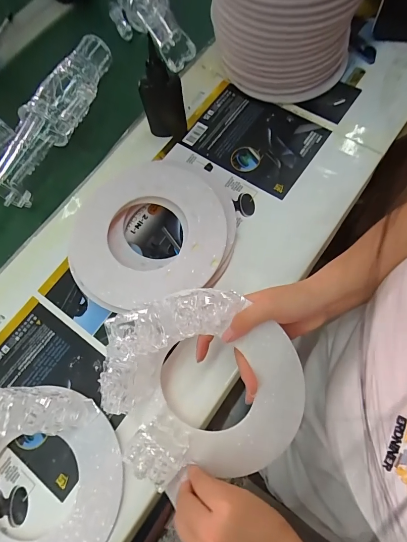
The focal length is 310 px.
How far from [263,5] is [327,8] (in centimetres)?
7.4

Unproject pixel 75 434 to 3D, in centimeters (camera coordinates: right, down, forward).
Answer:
(-14.1, 18.1, 34.5)

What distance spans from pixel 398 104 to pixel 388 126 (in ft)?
0.12

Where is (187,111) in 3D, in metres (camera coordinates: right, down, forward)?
(-0.025, -0.255, 0.501)

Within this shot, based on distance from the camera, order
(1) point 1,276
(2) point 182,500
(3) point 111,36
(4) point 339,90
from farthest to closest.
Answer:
(3) point 111,36, (4) point 339,90, (1) point 1,276, (2) point 182,500

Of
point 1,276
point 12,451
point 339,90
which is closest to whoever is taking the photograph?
point 12,451

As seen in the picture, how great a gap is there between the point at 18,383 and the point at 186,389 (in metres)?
0.21

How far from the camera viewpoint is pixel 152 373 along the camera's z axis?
1.135 feet

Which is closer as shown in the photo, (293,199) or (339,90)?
(293,199)

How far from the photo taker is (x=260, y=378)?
311 mm

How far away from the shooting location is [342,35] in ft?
1.40

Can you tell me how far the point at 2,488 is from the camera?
0.35 meters

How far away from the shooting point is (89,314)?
40.5 cm

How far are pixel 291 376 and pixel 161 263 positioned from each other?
20.1 cm

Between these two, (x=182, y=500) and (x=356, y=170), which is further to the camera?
(x=356, y=170)

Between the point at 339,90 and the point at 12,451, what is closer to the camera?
the point at 12,451

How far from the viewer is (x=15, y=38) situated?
603mm

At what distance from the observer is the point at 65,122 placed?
44.3cm

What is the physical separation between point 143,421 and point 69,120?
0.41 m

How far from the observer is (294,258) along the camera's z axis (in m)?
0.42

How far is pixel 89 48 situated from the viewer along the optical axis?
0.50 meters

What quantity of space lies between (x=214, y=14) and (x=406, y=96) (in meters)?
0.32

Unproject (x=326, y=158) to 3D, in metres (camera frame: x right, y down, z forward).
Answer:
(0.176, -0.162, 0.450)
